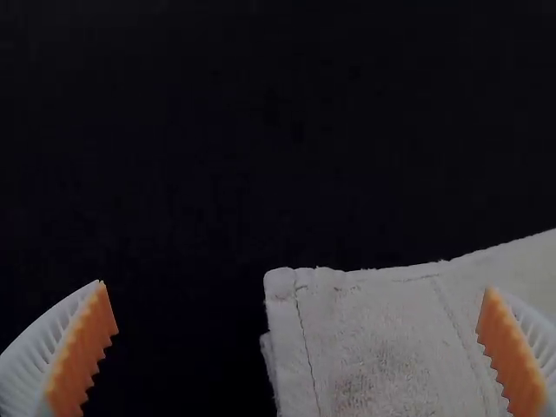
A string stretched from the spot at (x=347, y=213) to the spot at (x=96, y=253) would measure 130 mm.
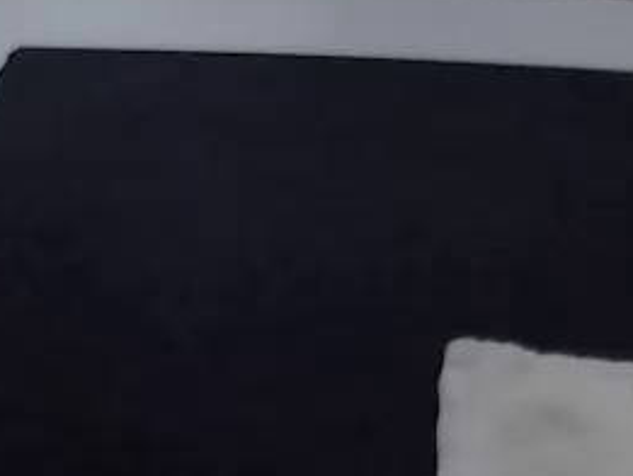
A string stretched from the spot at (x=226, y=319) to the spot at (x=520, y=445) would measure 145 mm.
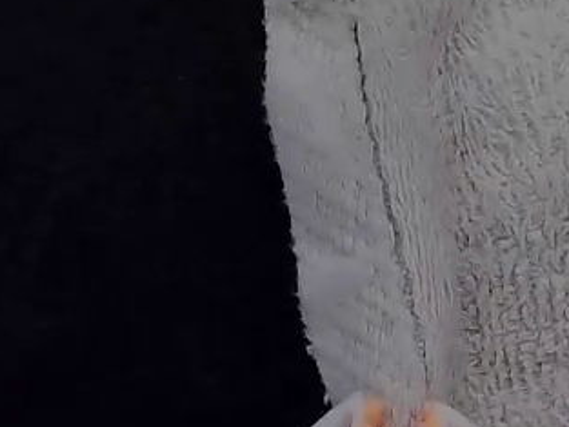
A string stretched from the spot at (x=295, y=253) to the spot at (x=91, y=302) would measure 28 mm.
